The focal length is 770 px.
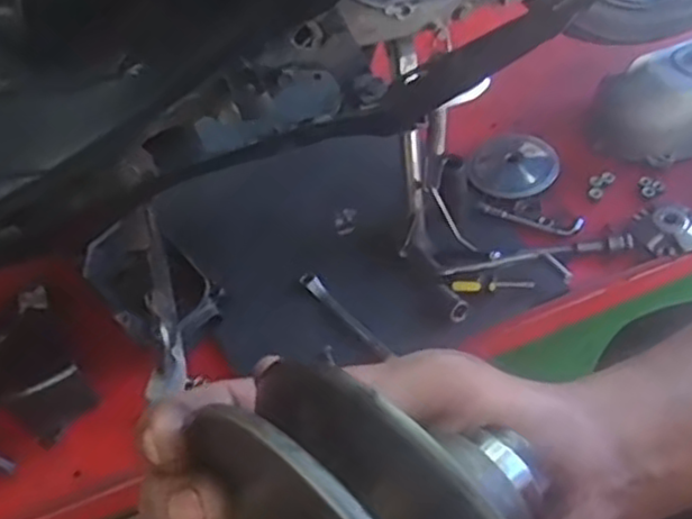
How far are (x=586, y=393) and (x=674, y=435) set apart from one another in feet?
0.117

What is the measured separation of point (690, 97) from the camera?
850mm

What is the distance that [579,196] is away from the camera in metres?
0.876

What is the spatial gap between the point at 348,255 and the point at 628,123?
366mm

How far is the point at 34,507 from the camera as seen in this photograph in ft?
2.430

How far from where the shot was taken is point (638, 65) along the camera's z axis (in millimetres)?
860

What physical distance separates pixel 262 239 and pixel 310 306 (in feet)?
0.300

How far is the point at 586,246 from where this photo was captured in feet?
2.651

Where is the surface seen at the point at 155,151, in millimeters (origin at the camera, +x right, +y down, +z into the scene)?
(-169, -99, 736)

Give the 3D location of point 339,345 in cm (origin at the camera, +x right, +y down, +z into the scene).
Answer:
(-0.4, 8.5, 77.3)

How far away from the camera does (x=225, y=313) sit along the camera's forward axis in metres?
0.817

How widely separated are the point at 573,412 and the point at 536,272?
55.2 cm

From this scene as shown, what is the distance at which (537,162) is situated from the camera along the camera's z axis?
3.039ft

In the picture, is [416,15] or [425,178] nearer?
[416,15]

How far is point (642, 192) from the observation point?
2.812ft

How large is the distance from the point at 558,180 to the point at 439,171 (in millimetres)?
182

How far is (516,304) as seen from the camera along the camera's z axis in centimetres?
77.6

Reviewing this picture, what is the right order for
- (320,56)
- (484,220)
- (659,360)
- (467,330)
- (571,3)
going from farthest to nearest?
1. (484,220)
2. (467,330)
3. (320,56)
4. (571,3)
5. (659,360)

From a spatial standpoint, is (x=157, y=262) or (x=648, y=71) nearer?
(x=157, y=262)

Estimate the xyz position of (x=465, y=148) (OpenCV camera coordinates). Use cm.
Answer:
(16.5, -15.2, 104.7)

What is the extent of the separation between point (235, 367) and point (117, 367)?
0.137 metres

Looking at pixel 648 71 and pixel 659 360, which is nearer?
pixel 659 360

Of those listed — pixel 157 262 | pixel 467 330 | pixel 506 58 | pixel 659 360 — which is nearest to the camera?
pixel 659 360
